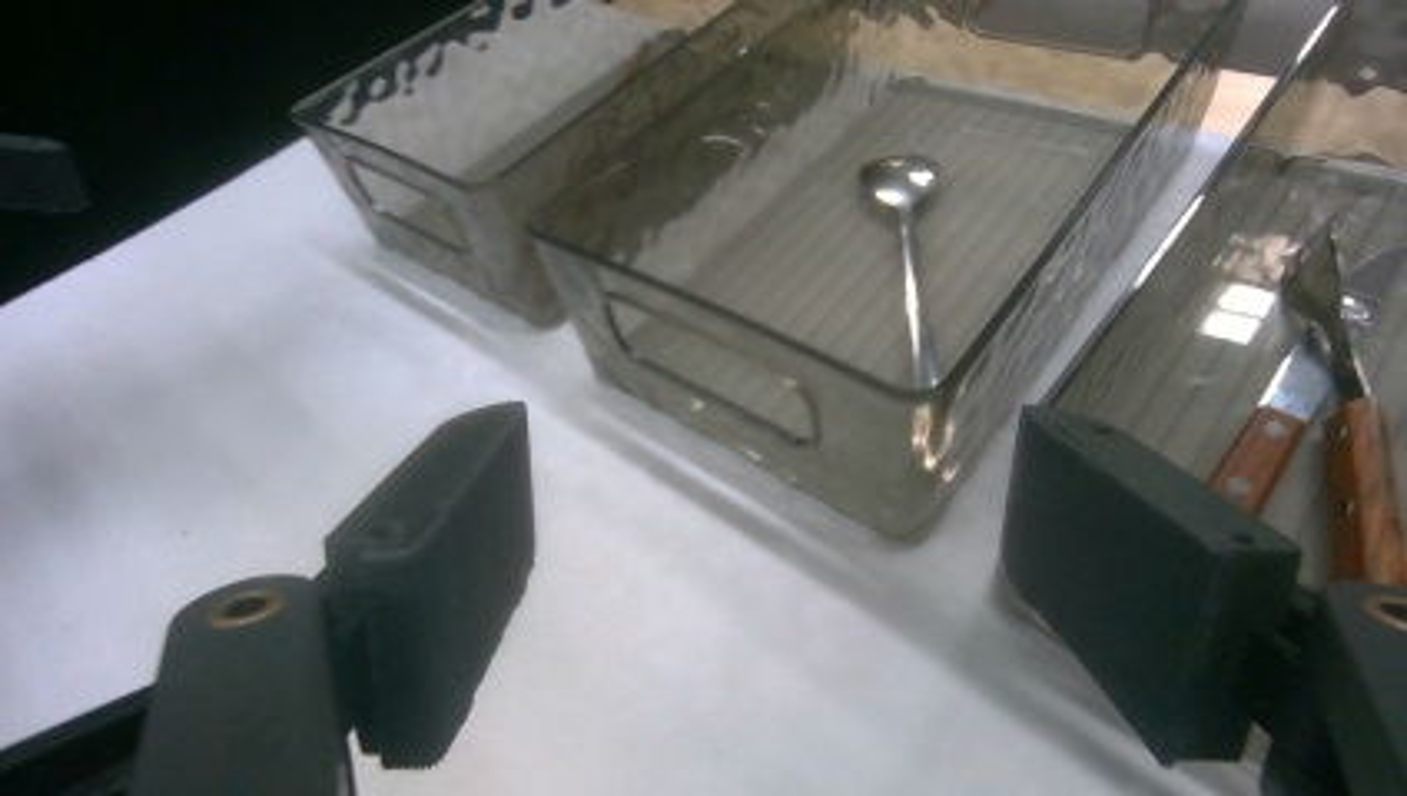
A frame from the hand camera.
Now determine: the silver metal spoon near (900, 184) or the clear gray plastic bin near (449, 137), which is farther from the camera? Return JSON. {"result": "clear gray plastic bin"}
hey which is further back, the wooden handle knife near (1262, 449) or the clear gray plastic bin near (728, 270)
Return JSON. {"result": "clear gray plastic bin"}
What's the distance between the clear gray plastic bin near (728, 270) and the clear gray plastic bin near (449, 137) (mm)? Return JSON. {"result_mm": 197}
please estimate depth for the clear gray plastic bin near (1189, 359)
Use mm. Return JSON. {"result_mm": 250}
